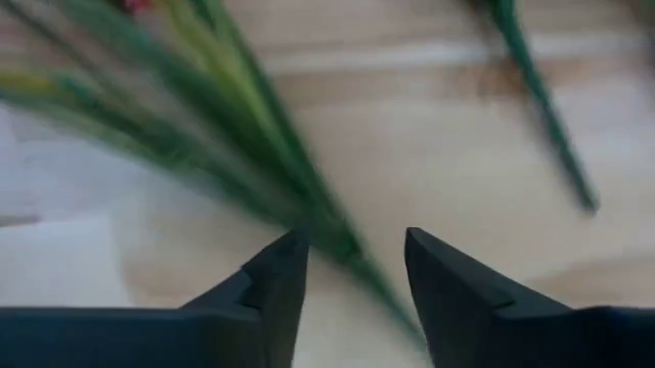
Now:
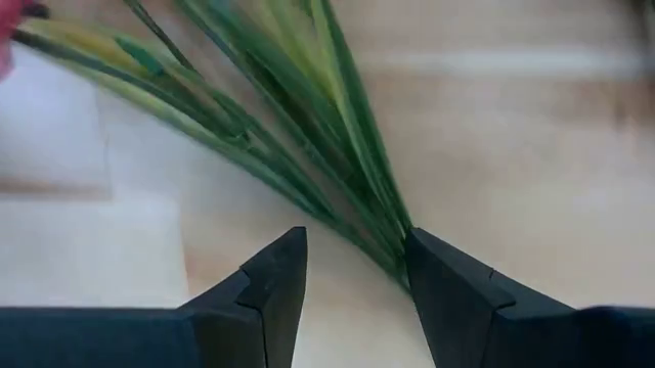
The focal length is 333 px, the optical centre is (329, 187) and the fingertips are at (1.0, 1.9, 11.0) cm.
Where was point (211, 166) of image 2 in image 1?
[147, 181]
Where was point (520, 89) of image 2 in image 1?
[401, 78]
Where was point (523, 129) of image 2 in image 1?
[411, 111]
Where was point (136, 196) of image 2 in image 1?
[66, 217]
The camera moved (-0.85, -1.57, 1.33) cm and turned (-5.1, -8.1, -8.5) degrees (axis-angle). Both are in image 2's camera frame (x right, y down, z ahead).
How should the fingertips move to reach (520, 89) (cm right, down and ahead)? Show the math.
In image 1: (401, 78)
Lens distortion: small
Corrected for the turn = (401, 78) rotated by (5.1, 8.1, 8.5) degrees = (475, 55)
Parallax in x = 475 - 520 = -45 px
Pixels from centre = 475 - 329 = 146 px
Depth = (focal length * move right - pixels from centre * move ahead) / parallax = (333 * (-0.85) - 146 * 1.33) / (-45) = (-283.05 - 194.18) / (-45) = -477.23 / (-45) = 10.6 cm
Right of the camera = (x - centre x) * depth / focal length = (520 - 329) * 10.6 / 333 = 6.1 cm
Down from the camera = (y - centre y) * depth / focal length = (89 - 187) * 10.6 / 333 = -3.1 cm
Offset = (right, down, depth) - fingertips = (6.1, -3.1, 10.6) - (1.0, 1.9, 11.0) = (5.1, -5.0, -0.4) cm
Between the fingers? no
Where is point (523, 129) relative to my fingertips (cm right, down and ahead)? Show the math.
In image 1: (411, 111)
Lens distortion: small
Corrected for the turn = (411, 111) rotated by (5.1, 8.1, 8.5) degrees = (479, 92)
Parallax in x = 479 - 523 = -44 px
Pixels from centre = 479 - 329 = 150 px
Depth = (focal length * move right - pixels from centre * move ahead) / parallax = (333 * (-0.85) - 150 * 1.33) / (-44) = (-283.05 - 199.5) / (-44) = -482.55 / (-44) = 11.0 cm
Right of the camera = (x - centre x) * depth / focal length = (523 - 329) * 11.0 / 333 = 6.4 cm
Down from the camera = (y - centre y) * depth / focal length = (129 - 187) * 11.0 / 333 = -1.9 cm
Offset = (right, down, depth) - fingertips = (6.4, -1.9, 11.0) - (1.0, 1.9, 11.0) = (5.4, -3.8, 0.0) cm
Between the fingers? no
